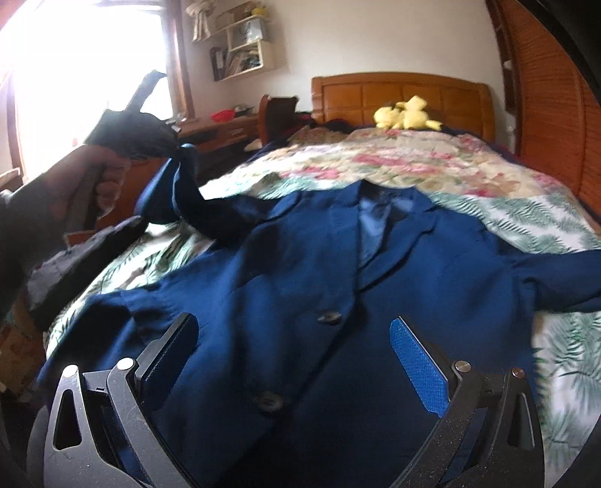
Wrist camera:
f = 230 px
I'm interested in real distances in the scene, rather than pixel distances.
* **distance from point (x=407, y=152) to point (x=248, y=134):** 1236 millimetres
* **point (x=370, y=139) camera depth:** 1215 millimetres
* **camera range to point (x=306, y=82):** 1607 millimetres
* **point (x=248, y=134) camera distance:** 1658 millimetres
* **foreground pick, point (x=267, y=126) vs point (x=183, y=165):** point (x=183, y=165)
